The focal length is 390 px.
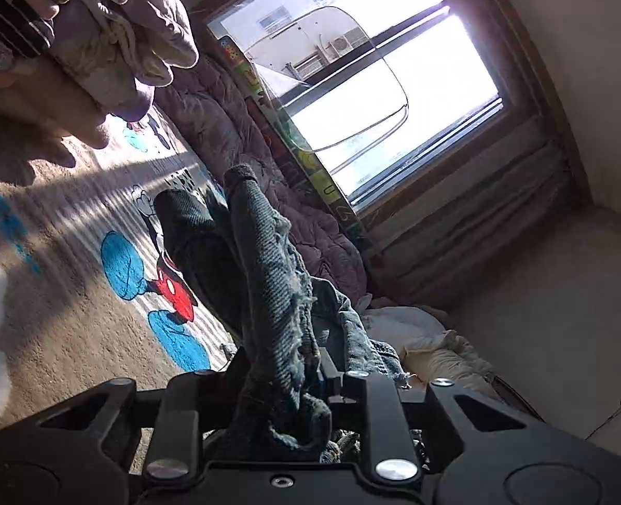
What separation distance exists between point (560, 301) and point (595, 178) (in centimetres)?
93.4

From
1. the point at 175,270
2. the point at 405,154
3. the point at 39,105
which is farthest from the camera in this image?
the point at 405,154

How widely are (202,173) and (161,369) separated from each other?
3.288ft

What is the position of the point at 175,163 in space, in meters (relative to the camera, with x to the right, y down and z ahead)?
(-0.376, -0.251, 1.022)

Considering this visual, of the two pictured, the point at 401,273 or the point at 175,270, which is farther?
the point at 401,273

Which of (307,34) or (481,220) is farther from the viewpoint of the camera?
(481,220)

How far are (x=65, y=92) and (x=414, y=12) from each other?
2111 millimetres

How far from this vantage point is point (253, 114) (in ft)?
5.95

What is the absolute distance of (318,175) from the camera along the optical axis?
195.1 centimetres

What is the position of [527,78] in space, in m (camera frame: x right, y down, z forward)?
(1.363, -1.078, 1.956)

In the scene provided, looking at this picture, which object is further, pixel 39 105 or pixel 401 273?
pixel 401 273

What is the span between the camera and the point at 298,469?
0.06m

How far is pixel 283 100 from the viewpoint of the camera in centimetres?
184.6

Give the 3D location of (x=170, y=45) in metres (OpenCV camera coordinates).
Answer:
(-0.161, -0.248, 0.393)

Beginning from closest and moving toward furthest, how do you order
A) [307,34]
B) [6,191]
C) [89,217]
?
[6,191] < [89,217] < [307,34]

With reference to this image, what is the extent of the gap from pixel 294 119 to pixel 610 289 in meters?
1.88

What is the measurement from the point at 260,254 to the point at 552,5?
2.20m

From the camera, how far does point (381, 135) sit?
196.9 cm

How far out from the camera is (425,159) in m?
2.08

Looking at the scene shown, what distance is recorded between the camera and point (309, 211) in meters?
1.94

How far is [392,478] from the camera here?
0.06 m

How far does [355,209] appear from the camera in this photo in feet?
6.89

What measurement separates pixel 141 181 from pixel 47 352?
0.51 meters
